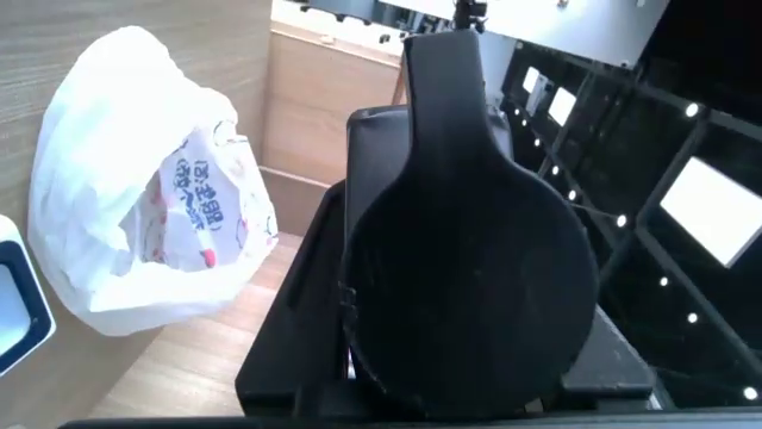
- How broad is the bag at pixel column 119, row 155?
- Around 25.9cm
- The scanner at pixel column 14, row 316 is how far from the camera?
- Around 27.3cm
